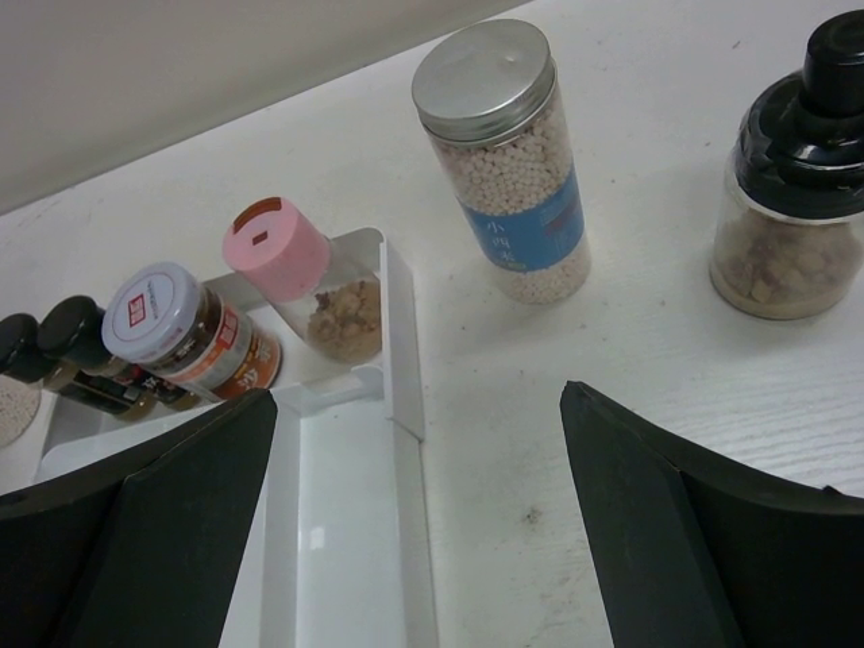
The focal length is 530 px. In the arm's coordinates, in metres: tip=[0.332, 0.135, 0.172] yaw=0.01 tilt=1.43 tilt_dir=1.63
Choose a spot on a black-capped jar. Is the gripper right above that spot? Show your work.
Black-capped jar: pixel (797, 176)
Going straight down, the gripper lands at: (536, 511)
Error right in the image ~ 0.129 m
Error up in the image ~ 0.083 m
Image right, in the arm's axes = (cos(yaw), sin(yaw)) = (cos(0.01), sin(0.01)) = (1.000, 0.010)
Image up, in the arm's axes = (-sin(yaw), cos(yaw)) = (-0.010, 1.000)
Move = error right * image right + error up * image up = 0.129 * (1.000, 0.010) + 0.083 * (-0.010, 1.000) = (0.128, 0.084) m
Goal = tip + move = (0.332, 0.135) + (0.128, 0.084) = (0.460, 0.219) m
Length of the move = sqrt(0.128**2 + 0.084**2) = 0.153 m
Lined up (within 0.02 m)? 0.153 >= 0.02, so no
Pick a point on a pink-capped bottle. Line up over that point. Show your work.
Pink-capped bottle: pixel (290, 270)
Going straight down, the gripper lands at: (536, 511)
Error right in the image ~ -0.092 m
Error up in the image ~ 0.107 m
Image right, in the arm's axes = (cos(yaw), sin(yaw)) = (cos(0.01), sin(0.01)) = (1.000, 0.010)
Image up, in the arm's axes = (-sin(yaw), cos(yaw)) = (-0.010, 1.000)
Move = error right * image right + error up * image up = -0.092 * (1.000, 0.010) + 0.107 * (-0.010, 1.000) = (-0.093, 0.106) m
Goal = tip + move = (0.332, 0.135) + (-0.093, 0.106) = (0.239, 0.241) m
Length of the move = sqrt((-0.093)**2 + 0.106**2) = 0.141 m
Lined up before moving (within 0.02 m)? 0.141 >= 0.02, so no
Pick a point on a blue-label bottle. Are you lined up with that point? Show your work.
Blue-label bottle: pixel (510, 176)
Going straight down, the gripper lands at: (536, 511)
Error right in the image ~ 0.028 m (measured in the arm's xy plane; from this camera angle, the point appears left of the landing spot)
Error up in the image ~ 0.112 m
Image right, in the arm's axes = (cos(yaw), sin(yaw)) = (cos(0.01), sin(0.01)) = (1.000, 0.010)
Image up, in the arm's axes = (-sin(yaw), cos(yaw)) = (-0.010, 1.000)
Move = error right * image right + error up * image up = 0.028 * (1.000, 0.010) + 0.112 * (-0.010, 1.000) = (0.027, 0.112) m
Goal = tip + move = (0.332, 0.135) + (0.027, 0.112) = (0.359, 0.247) m
Length of the move = sqrt(0.027**2 + 0.112**2) = 0.115 m
Lined up (within 0.02 m)? 0.115 >= 0.02, so no
